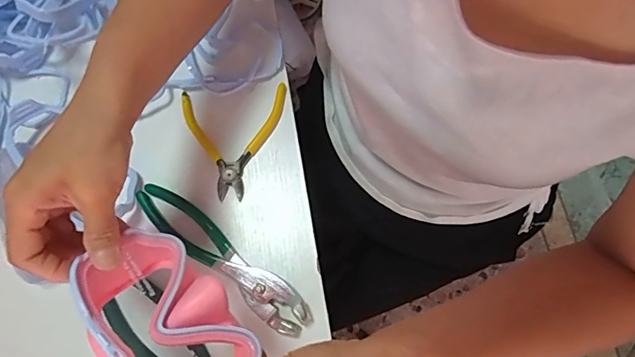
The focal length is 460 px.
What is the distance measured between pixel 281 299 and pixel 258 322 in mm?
29

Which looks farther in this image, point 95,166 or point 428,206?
point 428,206

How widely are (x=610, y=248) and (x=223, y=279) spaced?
0.31 m

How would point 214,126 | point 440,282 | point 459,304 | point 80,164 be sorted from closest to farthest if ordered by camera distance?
point 80,164 < point 459,304 < point 214,126 < point 440,282

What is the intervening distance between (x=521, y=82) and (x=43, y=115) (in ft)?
1.47

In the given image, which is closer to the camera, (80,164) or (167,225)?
(80,164)

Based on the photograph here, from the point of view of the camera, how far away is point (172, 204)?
1.453 feet

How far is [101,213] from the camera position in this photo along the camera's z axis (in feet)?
0.94

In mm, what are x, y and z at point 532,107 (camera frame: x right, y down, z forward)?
(120, -40, 255)

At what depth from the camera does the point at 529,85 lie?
0.809 ft

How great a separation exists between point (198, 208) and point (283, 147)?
0.339ft

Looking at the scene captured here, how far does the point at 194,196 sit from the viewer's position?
1.480 feet

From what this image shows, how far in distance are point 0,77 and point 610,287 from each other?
0.60 metres

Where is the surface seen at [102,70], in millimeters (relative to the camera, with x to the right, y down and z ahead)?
(-145, -73, 305)

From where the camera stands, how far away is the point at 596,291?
307 millimetres

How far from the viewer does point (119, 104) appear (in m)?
0.30

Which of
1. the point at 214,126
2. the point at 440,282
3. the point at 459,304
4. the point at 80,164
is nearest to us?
the point at 80,164

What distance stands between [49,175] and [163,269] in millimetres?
111

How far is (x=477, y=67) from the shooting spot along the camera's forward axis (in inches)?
10.26

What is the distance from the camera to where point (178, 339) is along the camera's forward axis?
0.30m

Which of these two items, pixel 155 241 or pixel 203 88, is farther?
pixel 203 88

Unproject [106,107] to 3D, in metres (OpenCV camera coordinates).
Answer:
(-0.137, -0.046, 0.294)

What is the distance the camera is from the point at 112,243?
0.30m
